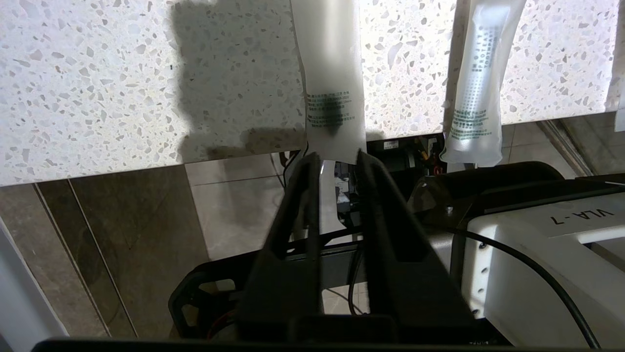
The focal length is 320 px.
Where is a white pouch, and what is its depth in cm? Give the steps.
Location: (326, 22)
Endpoints: (305, 82), (362, 79)
Size in pixels = √((362 − 305)² + (82 − 79)²) = 57 px
Real size ≈ 2.8 cm
Depth = focal length × real size ÷ size in pixels = 320 × 2.8 ÷ 57 = 15.7 cm
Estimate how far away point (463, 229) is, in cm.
32.8
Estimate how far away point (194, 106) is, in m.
0.17
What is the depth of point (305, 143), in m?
0.18
